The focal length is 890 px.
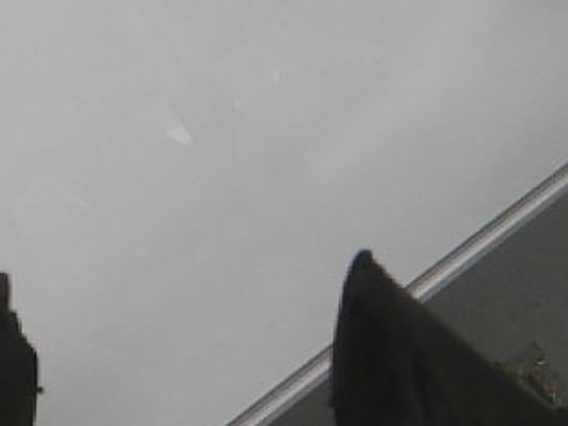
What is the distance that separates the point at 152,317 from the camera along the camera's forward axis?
0.384 meters

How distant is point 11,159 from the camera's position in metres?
0.310

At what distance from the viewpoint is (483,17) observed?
0.407 m

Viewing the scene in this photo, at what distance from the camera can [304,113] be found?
378mm

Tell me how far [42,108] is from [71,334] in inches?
4.05

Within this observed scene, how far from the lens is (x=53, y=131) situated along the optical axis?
0.314 meters

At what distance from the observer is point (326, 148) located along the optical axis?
39.4cm

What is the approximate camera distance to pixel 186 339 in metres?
0.402

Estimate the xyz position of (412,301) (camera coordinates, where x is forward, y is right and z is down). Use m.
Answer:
(0.112, 0.015, 0.011)

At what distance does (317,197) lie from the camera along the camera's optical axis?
405mm

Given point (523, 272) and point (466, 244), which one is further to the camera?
point (523, 272)

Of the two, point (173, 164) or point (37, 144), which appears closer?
point (37, 144)

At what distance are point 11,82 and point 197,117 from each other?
0.257ft

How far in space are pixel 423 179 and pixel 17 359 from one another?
34.6 centimetres

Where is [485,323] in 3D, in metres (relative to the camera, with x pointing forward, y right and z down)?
(1.204, 0.255, 0.139)

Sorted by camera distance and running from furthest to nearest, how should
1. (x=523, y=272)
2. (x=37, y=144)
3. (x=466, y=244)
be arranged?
(x=523, y=272) → (x=466, y=244) → (x=37, y=144)

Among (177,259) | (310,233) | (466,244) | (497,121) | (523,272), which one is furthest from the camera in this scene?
(523,272)

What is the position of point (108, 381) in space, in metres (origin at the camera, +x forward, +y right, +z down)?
(0.387, -0.076, 0.072)

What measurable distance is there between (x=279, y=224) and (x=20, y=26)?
0.512ft

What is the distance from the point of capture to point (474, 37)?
411 millimetres

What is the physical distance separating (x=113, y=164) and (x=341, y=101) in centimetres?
10.7

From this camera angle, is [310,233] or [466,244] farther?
[466,244]

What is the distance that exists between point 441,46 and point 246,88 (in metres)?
0.100
